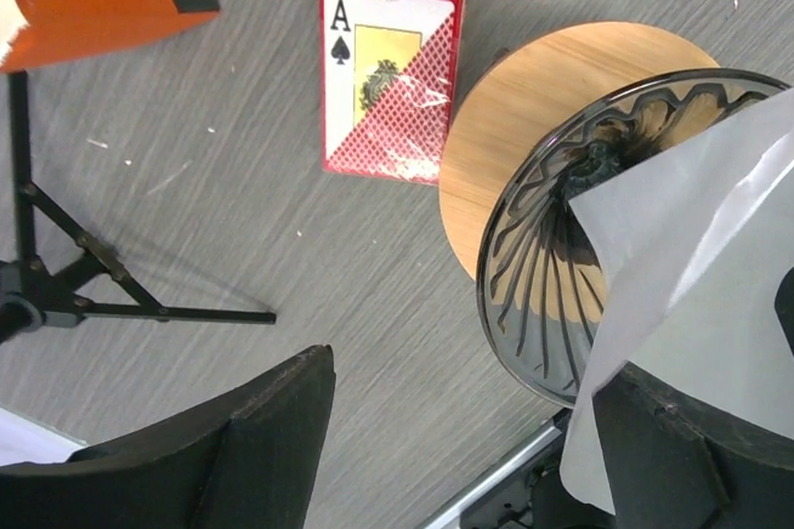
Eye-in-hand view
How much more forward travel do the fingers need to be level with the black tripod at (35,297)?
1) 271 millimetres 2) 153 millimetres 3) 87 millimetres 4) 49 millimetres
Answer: 3
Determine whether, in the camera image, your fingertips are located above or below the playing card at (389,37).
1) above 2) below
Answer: 2
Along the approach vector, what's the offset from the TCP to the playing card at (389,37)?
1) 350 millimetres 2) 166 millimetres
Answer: 2
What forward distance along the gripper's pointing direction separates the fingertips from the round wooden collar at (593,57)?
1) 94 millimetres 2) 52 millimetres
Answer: 1
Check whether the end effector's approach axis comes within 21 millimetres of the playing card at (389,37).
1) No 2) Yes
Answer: 1
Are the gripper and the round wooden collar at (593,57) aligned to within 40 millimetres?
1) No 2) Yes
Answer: 1
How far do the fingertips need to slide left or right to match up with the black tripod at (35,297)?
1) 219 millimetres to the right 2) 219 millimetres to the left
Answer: 2
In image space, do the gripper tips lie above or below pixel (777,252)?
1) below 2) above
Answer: 1
